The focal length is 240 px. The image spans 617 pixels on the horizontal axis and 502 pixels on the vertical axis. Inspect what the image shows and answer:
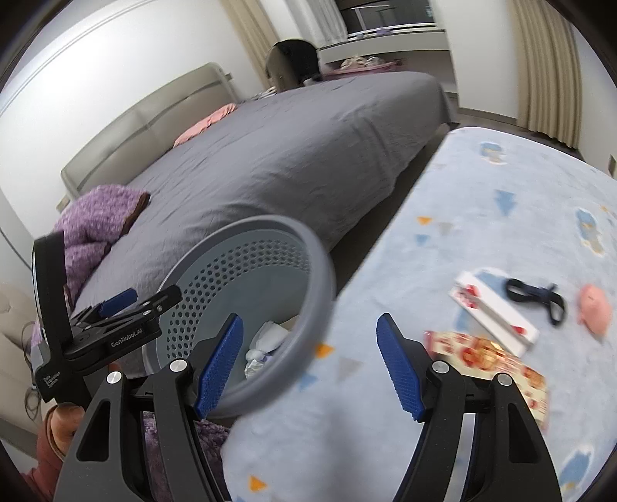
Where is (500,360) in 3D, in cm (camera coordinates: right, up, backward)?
(13.1, -6.6, -11.3)

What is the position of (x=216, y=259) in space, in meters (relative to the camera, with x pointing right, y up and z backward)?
(-0.151, 0.007, -0.366)

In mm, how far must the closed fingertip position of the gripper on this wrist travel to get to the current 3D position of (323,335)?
74

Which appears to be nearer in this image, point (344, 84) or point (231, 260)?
point (231, 260)

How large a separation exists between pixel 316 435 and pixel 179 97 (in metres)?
2.554

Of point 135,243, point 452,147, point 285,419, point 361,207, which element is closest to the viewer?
point 285,419

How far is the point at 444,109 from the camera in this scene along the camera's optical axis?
807mm

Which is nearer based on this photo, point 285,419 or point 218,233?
point 285,419

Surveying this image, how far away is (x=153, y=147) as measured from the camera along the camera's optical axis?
5.341 feet

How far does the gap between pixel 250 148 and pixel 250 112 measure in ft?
2.843

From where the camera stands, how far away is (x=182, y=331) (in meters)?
0.325

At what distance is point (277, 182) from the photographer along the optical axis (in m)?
0.454

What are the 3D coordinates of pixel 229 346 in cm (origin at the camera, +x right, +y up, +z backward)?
(-3.6, -3.7, -9.8)

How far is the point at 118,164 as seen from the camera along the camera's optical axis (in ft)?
4.738

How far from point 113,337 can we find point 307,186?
1.497 feet

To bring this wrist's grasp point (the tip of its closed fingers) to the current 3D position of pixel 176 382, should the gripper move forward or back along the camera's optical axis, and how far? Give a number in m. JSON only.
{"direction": "back", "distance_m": 0.065}

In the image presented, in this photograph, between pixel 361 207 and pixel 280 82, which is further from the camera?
pixel 280 82

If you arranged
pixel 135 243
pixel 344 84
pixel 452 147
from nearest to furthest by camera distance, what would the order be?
pixel 452 147 < pixel 135 243 < pixel 344 84

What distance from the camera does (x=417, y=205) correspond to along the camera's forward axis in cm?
26.0

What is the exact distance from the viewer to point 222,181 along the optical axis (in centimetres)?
45.9

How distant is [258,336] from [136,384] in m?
0.406

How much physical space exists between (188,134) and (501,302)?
2.284 m

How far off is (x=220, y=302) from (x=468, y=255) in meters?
0.377

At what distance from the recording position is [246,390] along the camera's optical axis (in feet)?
0.538

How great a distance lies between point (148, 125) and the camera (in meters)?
1.515

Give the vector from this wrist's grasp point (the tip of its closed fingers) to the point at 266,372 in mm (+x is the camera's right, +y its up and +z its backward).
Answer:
(-35, -48, -40)

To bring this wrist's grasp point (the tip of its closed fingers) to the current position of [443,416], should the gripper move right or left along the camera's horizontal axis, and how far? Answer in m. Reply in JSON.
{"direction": "right", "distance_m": 0.039}
